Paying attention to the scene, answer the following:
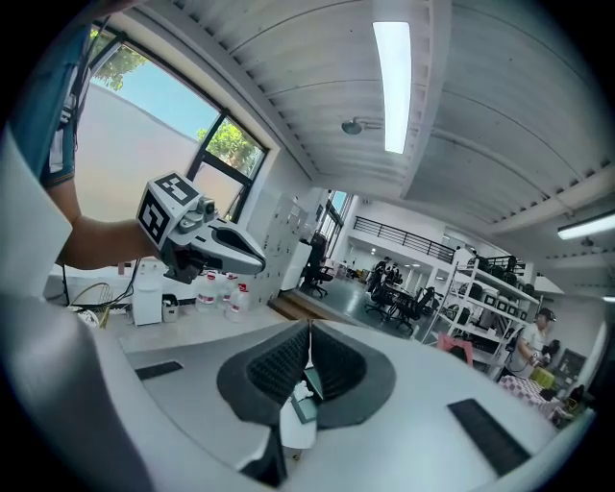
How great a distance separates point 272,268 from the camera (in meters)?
3.227

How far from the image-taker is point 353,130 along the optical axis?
5.316ft

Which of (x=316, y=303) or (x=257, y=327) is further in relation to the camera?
(x=316, y=303)

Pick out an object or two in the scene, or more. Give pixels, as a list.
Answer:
- box (307, 408)

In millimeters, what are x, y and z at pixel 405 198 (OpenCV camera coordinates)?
(2481, -1251, 3265)

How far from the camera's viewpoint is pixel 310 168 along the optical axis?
4007 mm

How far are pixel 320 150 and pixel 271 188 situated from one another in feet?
5.038

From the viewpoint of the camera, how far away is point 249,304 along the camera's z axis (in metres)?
2.912

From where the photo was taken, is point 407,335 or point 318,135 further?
point 407,335

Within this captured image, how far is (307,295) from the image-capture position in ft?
13.548

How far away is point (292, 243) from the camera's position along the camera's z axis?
3.617 m

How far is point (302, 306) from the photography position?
3.570 meters

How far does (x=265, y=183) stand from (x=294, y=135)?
134.0cm

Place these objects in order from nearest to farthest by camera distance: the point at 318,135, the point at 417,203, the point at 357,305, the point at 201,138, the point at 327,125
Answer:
the point at 201,138
the point at 327,125
the point at 318,135
the point at 417,203
the point at 357,305

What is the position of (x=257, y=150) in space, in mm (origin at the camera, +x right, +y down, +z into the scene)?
(-1211, -2261, 2945)

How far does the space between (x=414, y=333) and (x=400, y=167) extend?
4.590 meters

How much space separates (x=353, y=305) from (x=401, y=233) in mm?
6153

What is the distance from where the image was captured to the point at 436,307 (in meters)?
6.319
